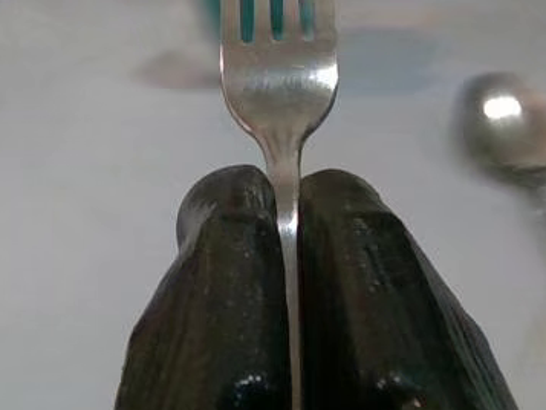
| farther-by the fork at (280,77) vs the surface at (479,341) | 4.8 cm |
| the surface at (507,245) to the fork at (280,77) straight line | 15.0 cm |
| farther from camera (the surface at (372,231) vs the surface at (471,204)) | the surface at (471,204) |
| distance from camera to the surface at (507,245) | 23.6 cm |
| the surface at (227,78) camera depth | 11.7 cm |
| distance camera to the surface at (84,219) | 26.4 cm |
